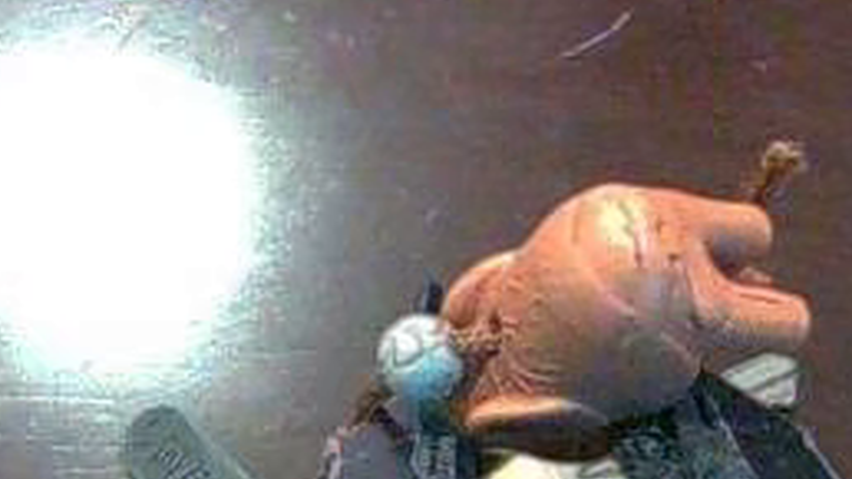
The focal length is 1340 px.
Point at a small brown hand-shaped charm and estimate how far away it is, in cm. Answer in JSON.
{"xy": [635, 292], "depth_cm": 8.5}
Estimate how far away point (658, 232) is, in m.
0.086
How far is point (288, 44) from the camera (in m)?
0.157
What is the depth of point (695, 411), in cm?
9.2
